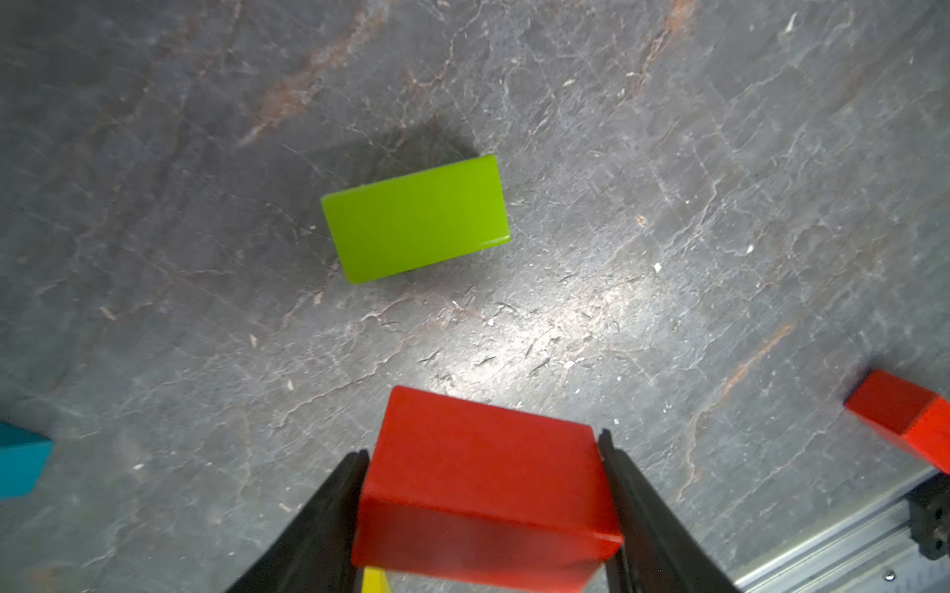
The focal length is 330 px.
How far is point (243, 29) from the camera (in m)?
0.117
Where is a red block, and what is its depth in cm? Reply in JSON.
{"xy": [482, 493], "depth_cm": 7.2}
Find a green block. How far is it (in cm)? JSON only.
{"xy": [416, 219], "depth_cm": 11.5}
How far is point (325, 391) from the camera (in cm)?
15.6
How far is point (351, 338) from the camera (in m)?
0.151
